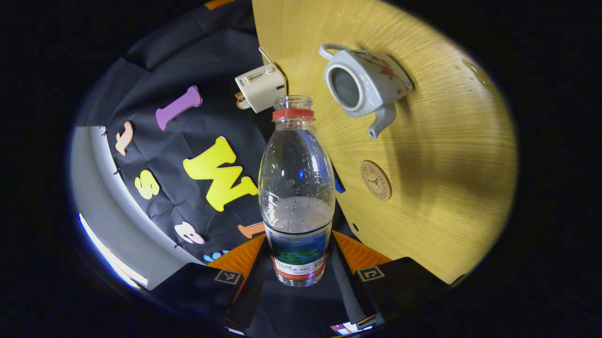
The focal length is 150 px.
distance from camera to the spot at pixel [237, 188], in centimetres? Answer: 68
how much further back is the spot at pixel [237, 178] compared to the spot at pixel [331, 180]
[centimetres] Answer: 57
depth from camera for the spot at pixel [218, 247]
[centimetres] Answer: 77
Along the viewing direction, how far away is the spot at pixel [215, 141], in centimetres? Answer: 61
How far is the spot at pixel [331, 180] away from the spot at pixel [215, 141], in centimetres? Answer: 68
The spot at pixel [257, 154] — depth, in centimetres? Answer: 65
Camera distance of the spot at pixel [184, 172], in centimetres? Answer: 65
